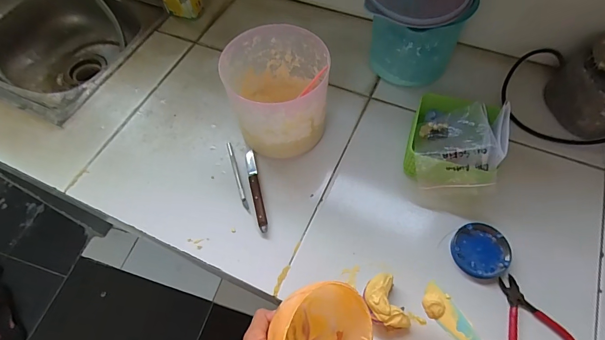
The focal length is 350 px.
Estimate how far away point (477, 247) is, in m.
0.505
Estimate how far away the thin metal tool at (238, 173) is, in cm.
59.3
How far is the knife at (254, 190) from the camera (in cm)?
57.6
